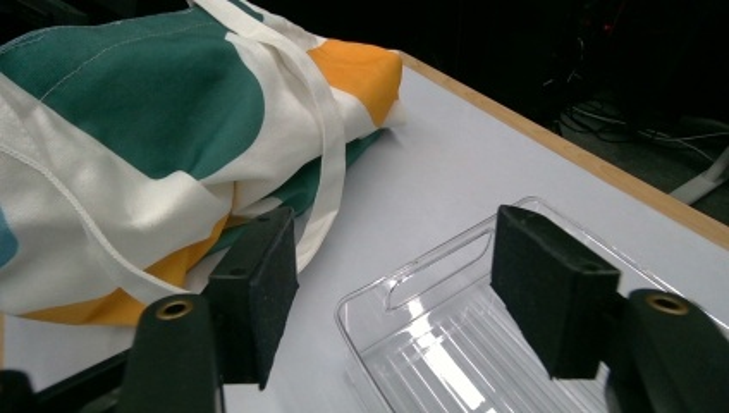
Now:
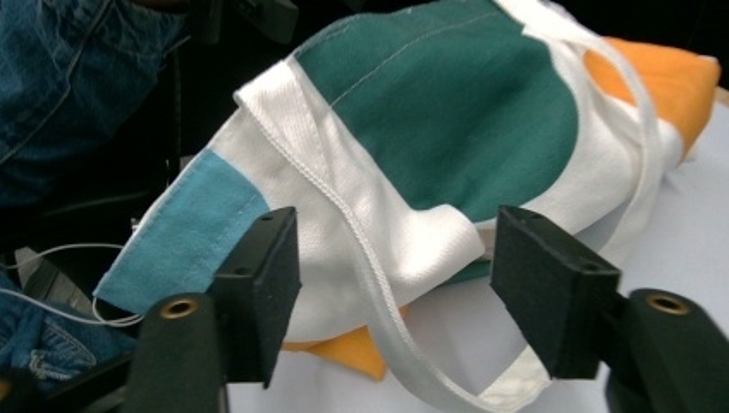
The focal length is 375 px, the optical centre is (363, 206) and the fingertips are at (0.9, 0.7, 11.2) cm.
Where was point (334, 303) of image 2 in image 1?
[82, 260]
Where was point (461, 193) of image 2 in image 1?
[192, 161]
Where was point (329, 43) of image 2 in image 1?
[23, 50]
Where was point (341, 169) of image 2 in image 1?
[56, 148]
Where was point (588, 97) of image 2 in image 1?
[278, 80]
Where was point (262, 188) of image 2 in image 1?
out of view
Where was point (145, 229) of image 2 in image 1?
out of view
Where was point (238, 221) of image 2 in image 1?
out of view
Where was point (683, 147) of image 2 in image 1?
[369, 111]
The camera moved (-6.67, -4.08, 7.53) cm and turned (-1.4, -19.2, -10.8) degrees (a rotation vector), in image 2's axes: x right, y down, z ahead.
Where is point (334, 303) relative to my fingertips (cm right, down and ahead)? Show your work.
Match in image 1: (82, 260)
Lens distortion: small
With the camera's turn undone = (82, 260) rotated by (1.4, 19.2, 10.8) degrees = (240, 209)
Parallax in x = 240 - 334 = -94 px
Pixels from centre = 240 - 363 = -123 px
Depth = (focal length * move right - pixels from centre * move ahead) / parallax = (375 * (-6.67) - (-123) * 7.53) / (-94) = (-2501.25 - (-926.19)) / (-94) = -1575.06 / (-94) = 16.8 cm
Right of the camera = (x - centre x) * depth / focal length = (334 - 363) * 16.8 / 375 = -1.3 cm
Down from the camera = (y - centre y) * depth / focal length = (303 - 206) * 16.8 / 375 = 4.3 cm
From the fingertips = (right, down, depth) - fingertips = (-1.3, 4.3, 16.8) - (0.9, 0.7, 11.2) = (-2.2, 3.6, 5.6) cm
Between the fingers? no
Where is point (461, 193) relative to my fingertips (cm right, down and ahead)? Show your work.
Match in image 1: (192, 161)
Lens distortion: small
With the camera's turn undone = (192, 161) rotated by (1.4, 19.2, 10.8) degrees = (338, 138)
Parallax in x = 338 - 461 = -123 px
Pixels from centre = 338 - 363 = -25 px
Depth = (focal length * move right - pixels from centre * move ahead) / parallax = (375 * (-6.67) - (-25) * 7.53) / (-123) = (-2501.25 - (-188.25)) / (-123) = -2313 / (-123) = 18.8 cm
Right of the camera = (x - centre x) * depth / focal length = (461 - 363) * 18.8 / 375 = 4.9 cm
Down from the camera = (y - centre y) * depth / focal length = (193 - 206) * 18.8 / 375 = -0.7 cm
From the fingertips = (right, down, depth) - fingertips = (4.9, -0.7, 18.8) - (0.9, 0.7, 11.2) = (4.0, -1.4, 7.6) cm
Between the fingers? no
